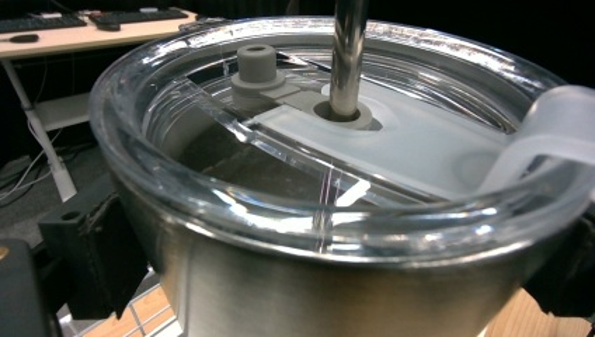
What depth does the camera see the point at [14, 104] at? 1.49 m from the camera.
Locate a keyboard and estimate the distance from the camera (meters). [132, 16], 1.44 m
